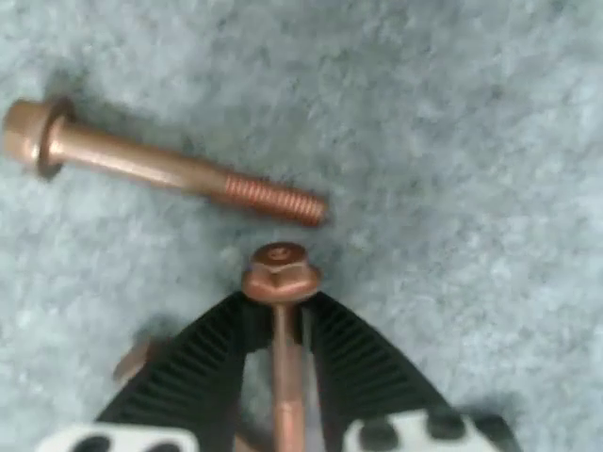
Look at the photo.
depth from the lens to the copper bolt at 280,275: 10.2 centimeters
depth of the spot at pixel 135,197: 11.3 centimeters
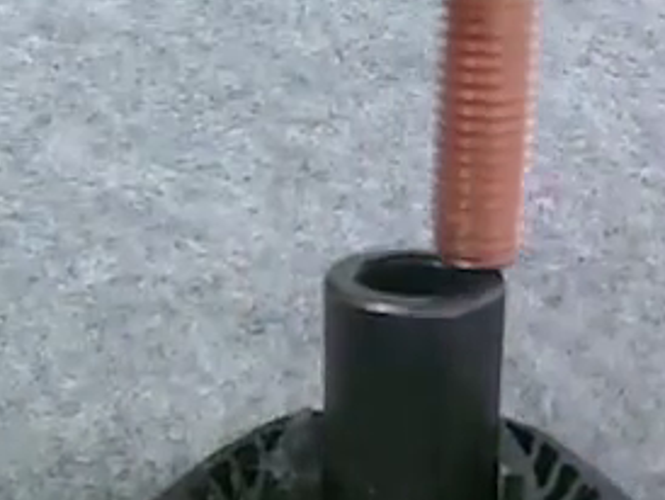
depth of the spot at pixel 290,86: 38.1 centimeters
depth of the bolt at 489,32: 11.2 centimeters
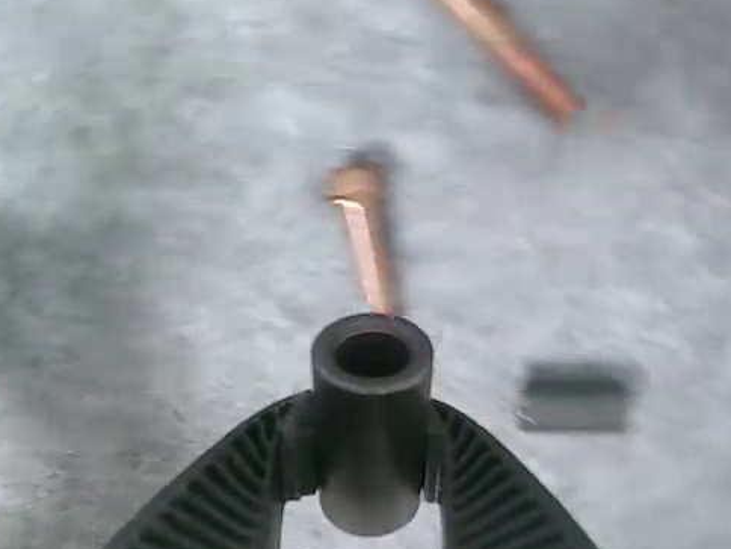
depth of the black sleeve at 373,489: 11.1 centimeters
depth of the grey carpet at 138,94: 21.8 centimeters
